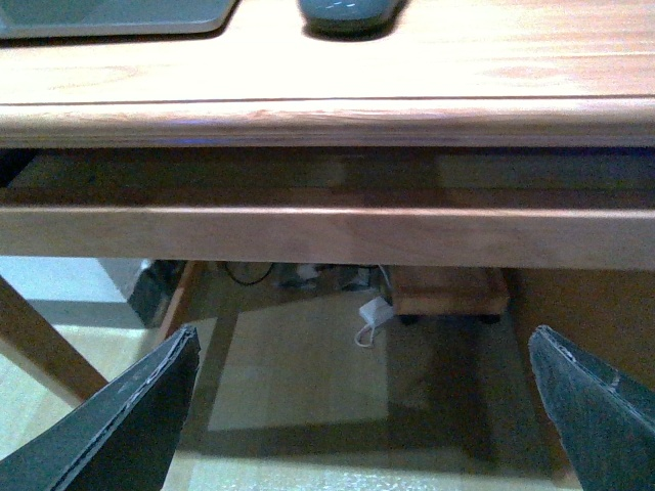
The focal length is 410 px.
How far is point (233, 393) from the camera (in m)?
0.917
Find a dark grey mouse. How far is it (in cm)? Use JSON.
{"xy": [325, 15], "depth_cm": 22.6}
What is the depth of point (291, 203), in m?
0.225
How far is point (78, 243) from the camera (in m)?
0.256
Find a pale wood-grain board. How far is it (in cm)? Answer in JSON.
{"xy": [492, 72], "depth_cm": 19.8}
